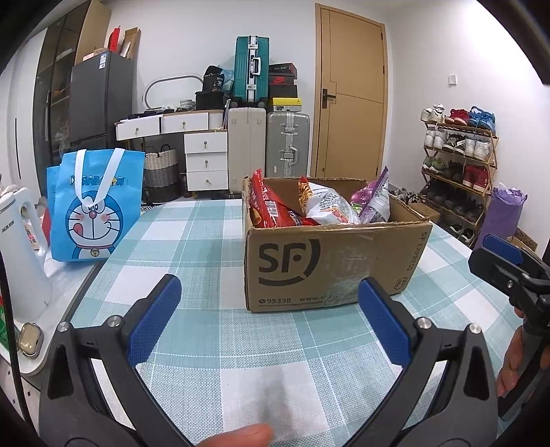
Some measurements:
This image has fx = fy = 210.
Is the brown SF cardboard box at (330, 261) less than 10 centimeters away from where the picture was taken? no
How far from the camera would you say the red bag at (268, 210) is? about 18.8 centimeters
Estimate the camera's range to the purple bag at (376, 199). about 22.3 centimeters
